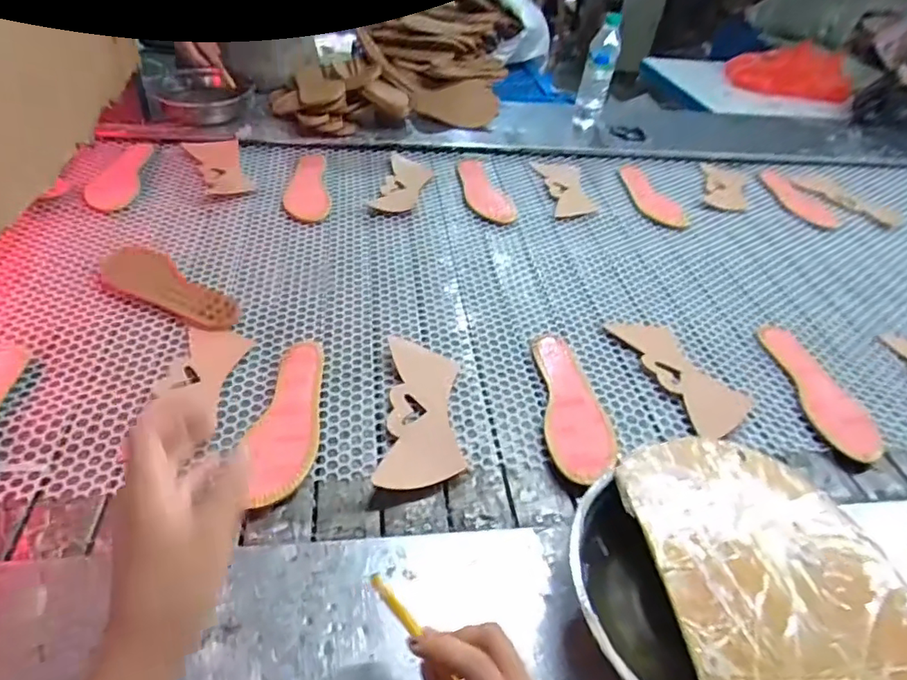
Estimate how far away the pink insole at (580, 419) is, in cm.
65.5
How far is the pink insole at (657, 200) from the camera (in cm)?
108.9
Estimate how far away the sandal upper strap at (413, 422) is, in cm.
62.7
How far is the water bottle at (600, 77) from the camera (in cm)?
121.6
